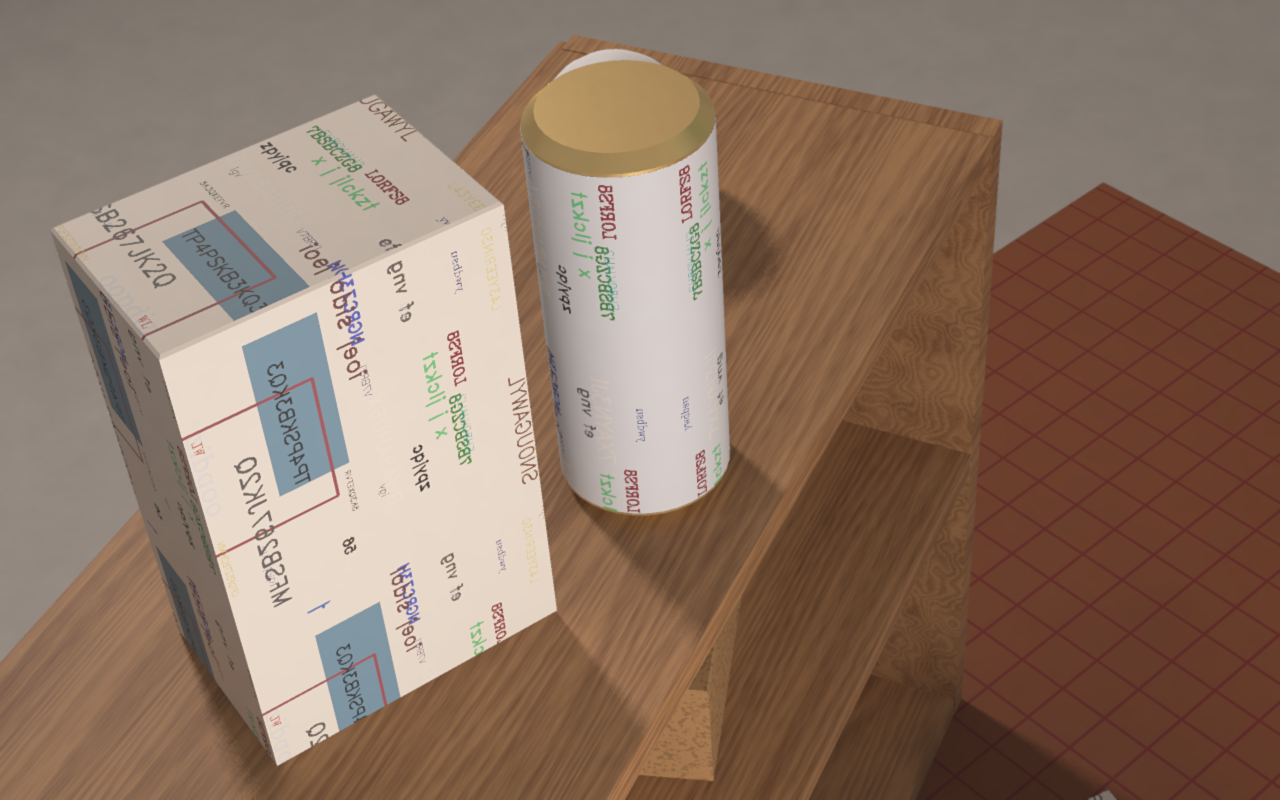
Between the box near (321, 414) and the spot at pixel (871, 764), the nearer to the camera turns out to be the box near (321, 414).
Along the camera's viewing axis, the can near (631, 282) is 545mm out.
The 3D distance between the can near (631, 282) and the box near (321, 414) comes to 102mm.
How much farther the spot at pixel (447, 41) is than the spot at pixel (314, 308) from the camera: 2326mm.
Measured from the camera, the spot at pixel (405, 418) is 504mm away.
